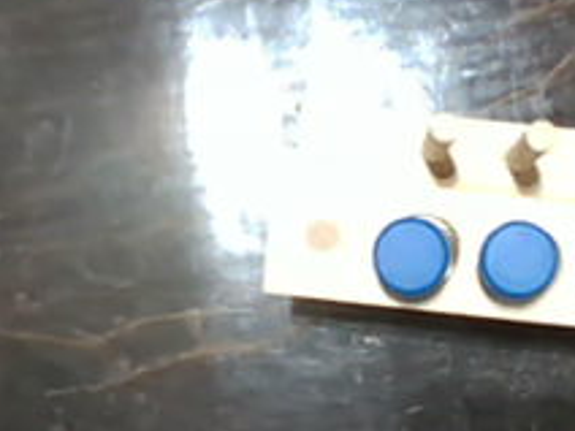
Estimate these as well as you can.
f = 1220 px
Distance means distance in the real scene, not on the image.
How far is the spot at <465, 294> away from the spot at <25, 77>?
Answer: 0.187 metres
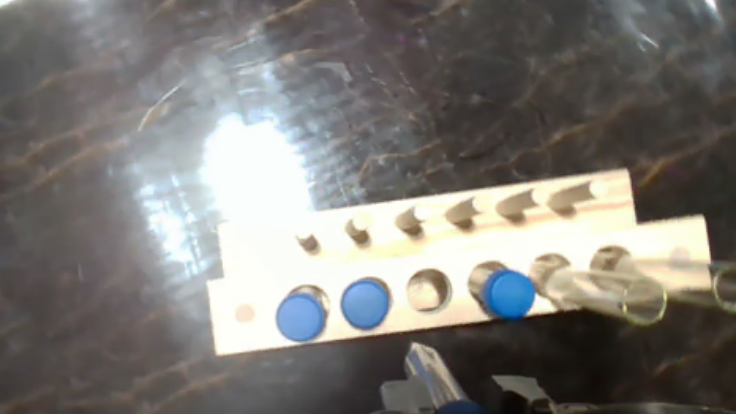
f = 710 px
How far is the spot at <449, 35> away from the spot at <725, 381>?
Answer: 0.260 metres
